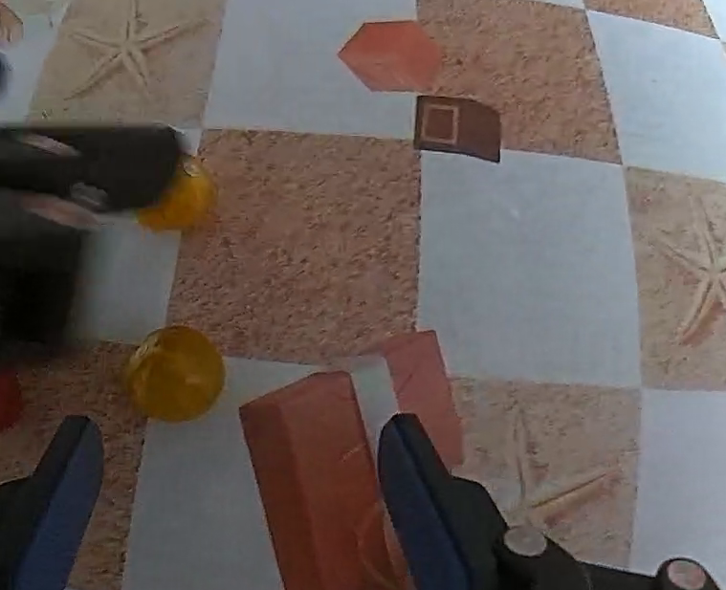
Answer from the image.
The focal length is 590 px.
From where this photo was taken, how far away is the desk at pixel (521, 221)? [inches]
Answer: ~6.2 in
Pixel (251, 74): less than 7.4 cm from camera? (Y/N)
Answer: N
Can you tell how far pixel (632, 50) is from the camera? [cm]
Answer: ~18.2 cm
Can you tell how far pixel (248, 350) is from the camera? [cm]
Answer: ~14.5 cm
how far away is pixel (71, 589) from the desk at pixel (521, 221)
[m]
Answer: ~0.154 m
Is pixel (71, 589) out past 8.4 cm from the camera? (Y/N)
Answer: Y
